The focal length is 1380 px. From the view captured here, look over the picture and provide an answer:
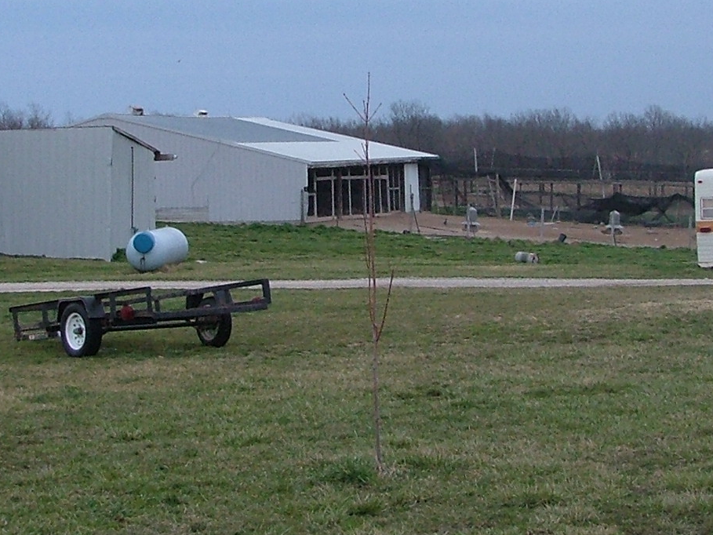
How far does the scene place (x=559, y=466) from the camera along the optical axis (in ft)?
27.0

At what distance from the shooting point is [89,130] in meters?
32.5

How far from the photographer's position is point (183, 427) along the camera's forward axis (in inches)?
385

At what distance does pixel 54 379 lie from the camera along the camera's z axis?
1241 cm

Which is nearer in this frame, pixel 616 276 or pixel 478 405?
pixel 478 405

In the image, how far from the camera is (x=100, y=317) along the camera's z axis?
1386 cm

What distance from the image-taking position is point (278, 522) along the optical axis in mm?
7212

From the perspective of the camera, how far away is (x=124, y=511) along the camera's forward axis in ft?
24.6

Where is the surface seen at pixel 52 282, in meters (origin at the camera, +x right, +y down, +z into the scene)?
(-5.16, 0.25, 23.78)

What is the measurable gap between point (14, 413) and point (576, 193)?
4834 centimetres

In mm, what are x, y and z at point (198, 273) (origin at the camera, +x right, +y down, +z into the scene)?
(-3052, 103, 26974)

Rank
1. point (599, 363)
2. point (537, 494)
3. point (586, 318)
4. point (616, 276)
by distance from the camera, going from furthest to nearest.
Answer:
point (616, 276)
point (586, 318)
point (599, 363)
point (537, 494)

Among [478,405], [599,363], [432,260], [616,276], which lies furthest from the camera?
[432,260]

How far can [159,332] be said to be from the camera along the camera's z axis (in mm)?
16286

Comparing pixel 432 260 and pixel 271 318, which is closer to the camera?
pixel 271 318

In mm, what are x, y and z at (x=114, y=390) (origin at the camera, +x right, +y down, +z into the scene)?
(-2002, 1012, 11647)

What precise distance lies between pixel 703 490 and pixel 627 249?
30802 millimetres

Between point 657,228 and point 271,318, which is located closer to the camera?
point 271,318

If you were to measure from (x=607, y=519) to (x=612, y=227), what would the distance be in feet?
118

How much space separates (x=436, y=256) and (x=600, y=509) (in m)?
26.9

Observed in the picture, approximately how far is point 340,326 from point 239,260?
50.5 feet

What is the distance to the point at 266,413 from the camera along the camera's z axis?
1024 cm

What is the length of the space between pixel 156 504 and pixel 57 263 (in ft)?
76.8
